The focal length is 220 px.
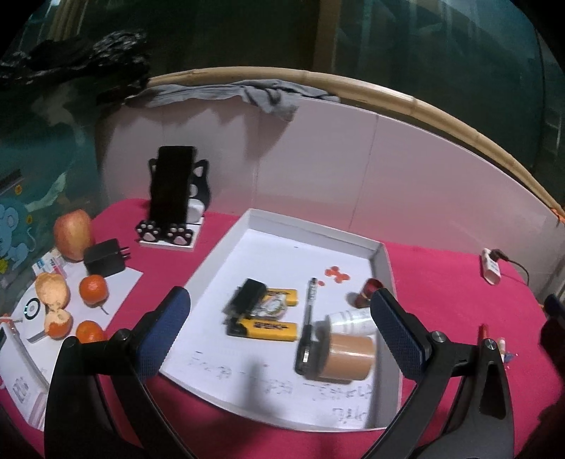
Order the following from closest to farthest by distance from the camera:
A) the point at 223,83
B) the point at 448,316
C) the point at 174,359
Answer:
the point at 174,359 → the point at 448,316 → the point at 223,83

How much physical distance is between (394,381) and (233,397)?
164 millimetres

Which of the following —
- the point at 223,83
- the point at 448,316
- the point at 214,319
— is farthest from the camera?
the point at 223,83

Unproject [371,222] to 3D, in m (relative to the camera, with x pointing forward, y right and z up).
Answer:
(0.413, 0.187, 0.017)

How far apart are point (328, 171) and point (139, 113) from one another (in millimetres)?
394

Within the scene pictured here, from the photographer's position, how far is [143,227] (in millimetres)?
297

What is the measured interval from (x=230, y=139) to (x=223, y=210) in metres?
0.146

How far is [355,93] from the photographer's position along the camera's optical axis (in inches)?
12.46

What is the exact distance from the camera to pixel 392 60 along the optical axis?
0.379m

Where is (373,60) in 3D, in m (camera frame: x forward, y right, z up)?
(0.389, 0.241, 0.435)

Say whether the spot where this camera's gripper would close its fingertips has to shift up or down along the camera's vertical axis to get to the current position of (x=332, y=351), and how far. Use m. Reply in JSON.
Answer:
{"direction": "down", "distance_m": 0.077}

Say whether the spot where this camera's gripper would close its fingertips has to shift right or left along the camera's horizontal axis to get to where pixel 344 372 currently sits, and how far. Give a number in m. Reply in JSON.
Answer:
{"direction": "right", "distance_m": 0.062}

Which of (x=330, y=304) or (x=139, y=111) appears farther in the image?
(x=139, y=111)

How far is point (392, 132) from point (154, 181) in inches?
16.58

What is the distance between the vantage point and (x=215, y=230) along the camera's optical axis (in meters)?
0.385

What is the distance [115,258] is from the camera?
250mm

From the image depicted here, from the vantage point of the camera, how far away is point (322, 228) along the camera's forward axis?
0.371 metres

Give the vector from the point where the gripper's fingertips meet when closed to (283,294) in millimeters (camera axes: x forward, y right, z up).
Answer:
(125, 5, -43)

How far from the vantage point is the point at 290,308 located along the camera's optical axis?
0.268 meters

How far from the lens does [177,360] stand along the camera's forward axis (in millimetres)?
184

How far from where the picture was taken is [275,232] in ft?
1.284

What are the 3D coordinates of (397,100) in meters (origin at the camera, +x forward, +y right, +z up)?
(0.307, 0.220, 0.243)

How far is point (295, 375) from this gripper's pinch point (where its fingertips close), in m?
0.134

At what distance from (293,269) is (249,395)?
0.199 m

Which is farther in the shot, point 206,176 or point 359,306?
point 206,176

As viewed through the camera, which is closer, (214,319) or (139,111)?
(214,319)

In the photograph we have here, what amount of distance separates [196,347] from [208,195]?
0.864ft
